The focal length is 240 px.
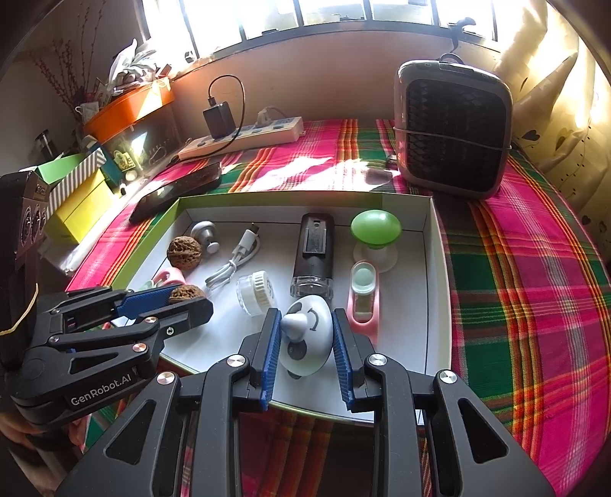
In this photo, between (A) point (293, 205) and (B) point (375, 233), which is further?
(A) point (293, 205)

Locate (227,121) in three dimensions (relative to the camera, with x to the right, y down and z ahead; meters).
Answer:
(-0.144, -0.255, 0.375)

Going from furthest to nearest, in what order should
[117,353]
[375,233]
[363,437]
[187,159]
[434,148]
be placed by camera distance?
[187,159] → [434,148] → [375,233] → [363,437] → [117,353]

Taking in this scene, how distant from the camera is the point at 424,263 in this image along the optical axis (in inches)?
6.08

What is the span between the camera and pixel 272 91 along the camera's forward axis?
0.429 m

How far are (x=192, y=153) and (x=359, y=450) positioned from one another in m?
0.501

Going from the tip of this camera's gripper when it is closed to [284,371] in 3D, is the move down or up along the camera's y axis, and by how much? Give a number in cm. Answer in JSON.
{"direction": "down", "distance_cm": 3.0}

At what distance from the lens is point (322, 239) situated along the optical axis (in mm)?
160

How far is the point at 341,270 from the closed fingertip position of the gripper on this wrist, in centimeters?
5.2

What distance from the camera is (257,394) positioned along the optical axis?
6.8 cm

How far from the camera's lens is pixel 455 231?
0.172 metres

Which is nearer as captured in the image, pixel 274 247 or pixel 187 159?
pixel 274 247

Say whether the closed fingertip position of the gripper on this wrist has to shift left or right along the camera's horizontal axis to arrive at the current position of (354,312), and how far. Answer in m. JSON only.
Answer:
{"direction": "right", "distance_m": 0.026}

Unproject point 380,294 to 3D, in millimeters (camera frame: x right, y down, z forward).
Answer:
(50, 25, 147)

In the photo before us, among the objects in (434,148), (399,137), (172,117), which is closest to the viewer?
(434,148)

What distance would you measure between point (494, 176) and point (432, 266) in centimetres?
12.4

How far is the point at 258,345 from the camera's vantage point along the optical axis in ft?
0.296

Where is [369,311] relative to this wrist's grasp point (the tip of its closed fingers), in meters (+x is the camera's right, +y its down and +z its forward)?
(0.034, -0.007, -0.009)

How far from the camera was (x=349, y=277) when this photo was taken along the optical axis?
16.1 centimetres

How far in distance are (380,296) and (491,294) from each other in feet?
0.285

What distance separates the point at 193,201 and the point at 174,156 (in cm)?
34.8

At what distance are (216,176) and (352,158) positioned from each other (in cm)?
18.4

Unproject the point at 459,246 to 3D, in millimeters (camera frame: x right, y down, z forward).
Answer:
(127, -8, 162)

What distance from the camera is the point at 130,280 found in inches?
6.73

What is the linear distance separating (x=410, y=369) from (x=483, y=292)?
0.081 metres

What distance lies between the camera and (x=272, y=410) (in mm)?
111

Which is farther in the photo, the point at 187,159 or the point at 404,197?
the point at 187,159
